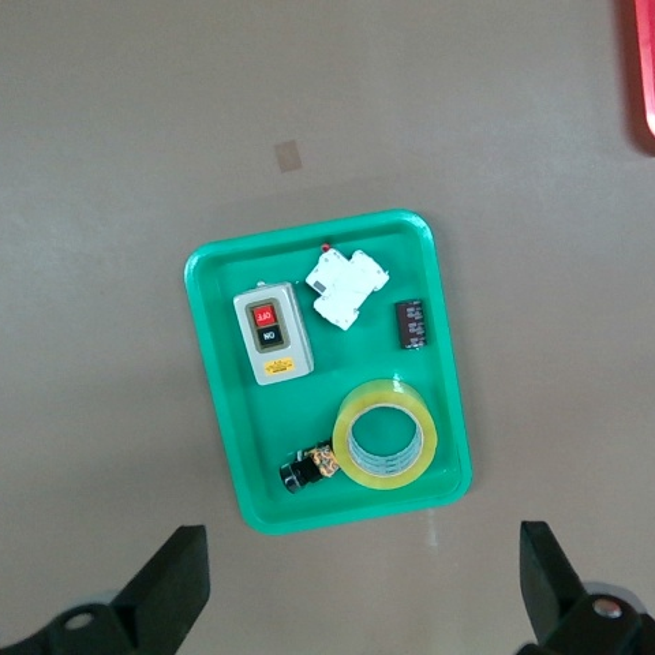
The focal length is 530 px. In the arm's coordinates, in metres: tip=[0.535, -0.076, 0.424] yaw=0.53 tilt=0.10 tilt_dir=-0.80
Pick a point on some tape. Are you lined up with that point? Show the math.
Tape: pixel (375, 471)
Going straight down, the gripper lands at: (381, 319)
Gap right in the picture ≈ -0.011 m
Gap up in the picture ≈ -0.161 m
Picture right, in the arm's axes = (cos(yaw), sin(yaw)) = (cos(0.53), sin(0.53)) = (0.863, 0.506)
Picture up, in the arm's axes = (-sin(yaw), cos(yaw)) = (-0.506, 0.863)
Move = gap right · picture right + gap up · picture up = -0.011 · (0.863, 0.506) + (-0.161) · (-0.506, 0.863) = (0.072, -0.145) m
Target = tip + move = (0.535, -0.076) + (0.072, -0.145) = (0.607, -0.221) m
Distance to move = √(0.072² + (-0.145)²) = 0.162 m
Lined up (within 0.02 m)? 0.162 ≥ 0.02, so no
